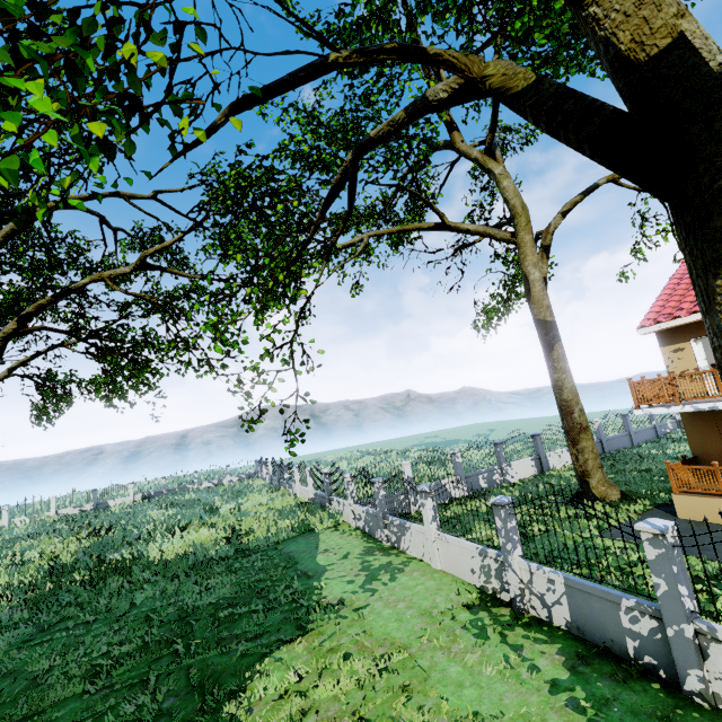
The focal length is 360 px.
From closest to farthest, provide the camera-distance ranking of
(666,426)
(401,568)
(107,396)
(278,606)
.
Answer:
(278,606) < (401,568) < (107,396) < (666,426)

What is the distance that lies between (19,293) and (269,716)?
21.9m

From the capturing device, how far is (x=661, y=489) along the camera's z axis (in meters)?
15.5

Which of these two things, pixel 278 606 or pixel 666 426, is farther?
pixel 666 426

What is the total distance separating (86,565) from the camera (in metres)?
16.5

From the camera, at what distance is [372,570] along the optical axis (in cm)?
1132

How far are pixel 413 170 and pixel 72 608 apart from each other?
819 inches

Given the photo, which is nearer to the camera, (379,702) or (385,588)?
(379,702)

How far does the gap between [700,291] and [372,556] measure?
41.2 ft

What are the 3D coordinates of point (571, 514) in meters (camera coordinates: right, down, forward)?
(8.09, 5.92, 13.88)

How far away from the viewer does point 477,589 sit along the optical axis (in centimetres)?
931

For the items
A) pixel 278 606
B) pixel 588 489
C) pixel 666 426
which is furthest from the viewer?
pixel 666 426

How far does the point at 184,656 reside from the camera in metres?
8.17

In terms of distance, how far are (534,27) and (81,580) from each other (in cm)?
2118

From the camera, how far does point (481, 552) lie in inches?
363

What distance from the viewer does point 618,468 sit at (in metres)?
19.7

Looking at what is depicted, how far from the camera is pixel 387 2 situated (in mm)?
7781

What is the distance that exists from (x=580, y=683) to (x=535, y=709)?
3.22 ft

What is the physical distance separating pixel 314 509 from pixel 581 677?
16109mm

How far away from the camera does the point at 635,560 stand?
9898 mm

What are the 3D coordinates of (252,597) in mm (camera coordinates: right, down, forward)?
(-3148, 6833, 10438)

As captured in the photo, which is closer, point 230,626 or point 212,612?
point 230,626

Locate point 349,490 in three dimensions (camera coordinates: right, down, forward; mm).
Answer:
(-550, 5993, 16750)
